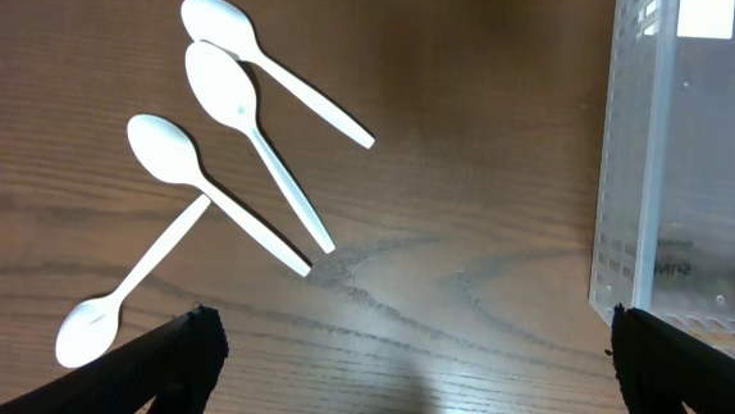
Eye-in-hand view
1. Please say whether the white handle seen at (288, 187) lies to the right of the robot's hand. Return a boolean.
false
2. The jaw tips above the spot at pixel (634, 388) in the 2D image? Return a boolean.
true
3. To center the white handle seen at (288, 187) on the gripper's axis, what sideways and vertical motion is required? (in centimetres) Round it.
9cm to the left, 6cm down
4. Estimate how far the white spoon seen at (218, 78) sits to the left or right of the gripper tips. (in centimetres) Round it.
13cm to the left
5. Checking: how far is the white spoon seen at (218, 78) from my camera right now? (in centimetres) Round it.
28cm
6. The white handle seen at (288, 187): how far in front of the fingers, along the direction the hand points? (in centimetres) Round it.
19cm
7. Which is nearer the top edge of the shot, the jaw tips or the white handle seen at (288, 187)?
the white handle seen at (288, 187)
